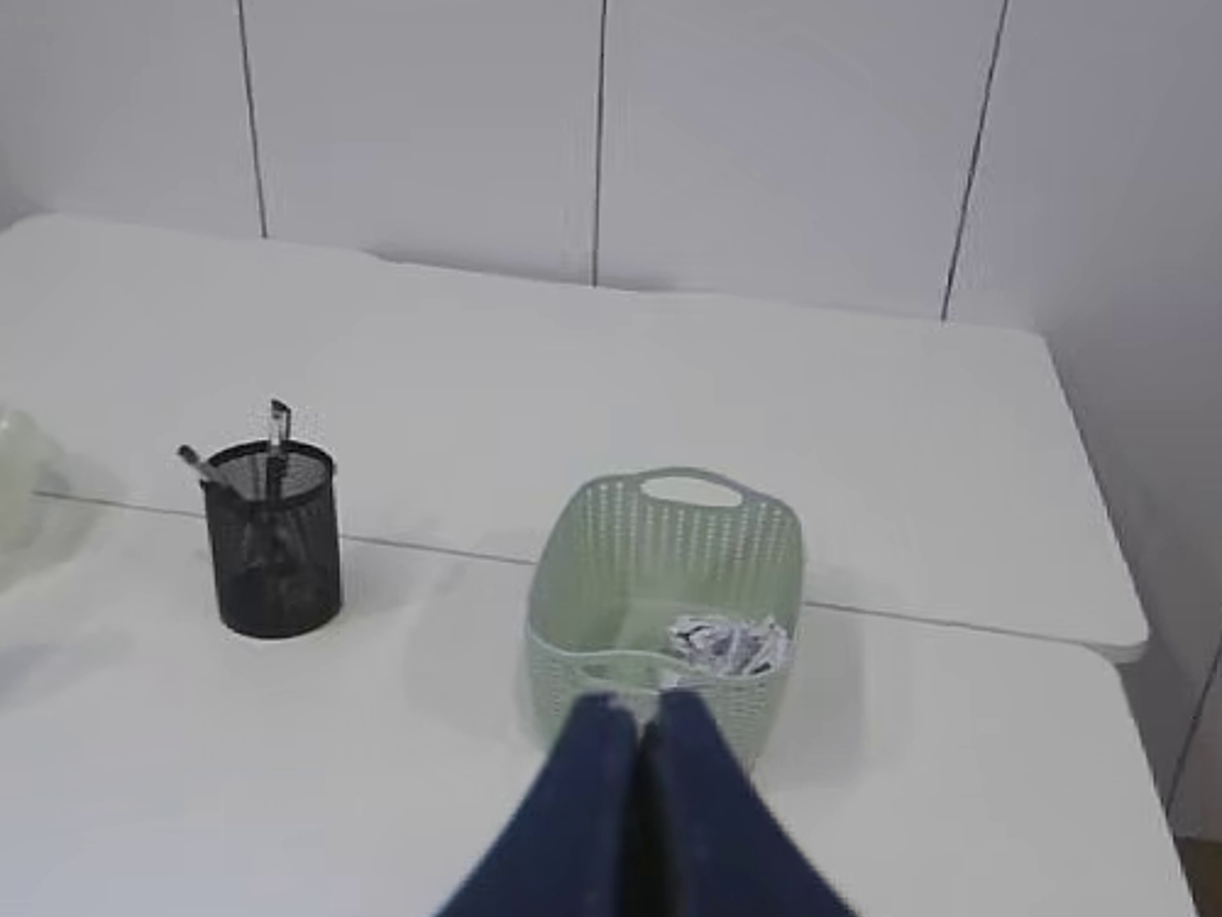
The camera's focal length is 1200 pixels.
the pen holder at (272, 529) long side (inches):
5.0
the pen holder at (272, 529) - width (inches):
3.0
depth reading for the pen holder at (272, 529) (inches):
29.2
